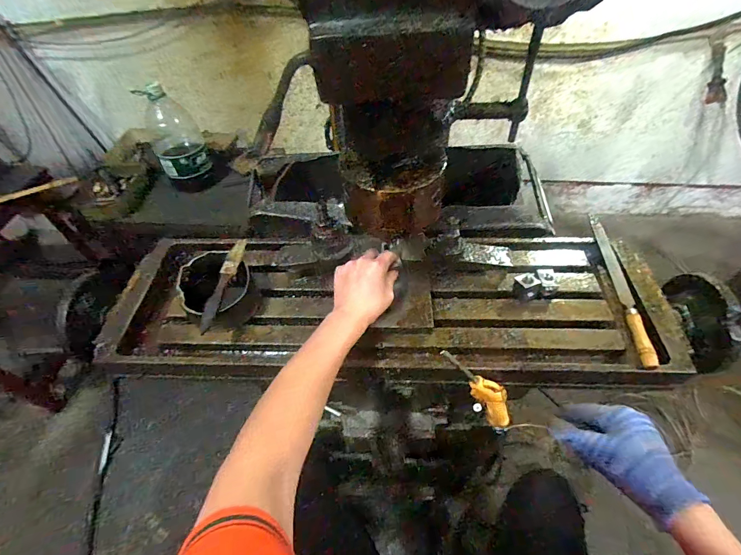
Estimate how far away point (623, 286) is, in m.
0.541
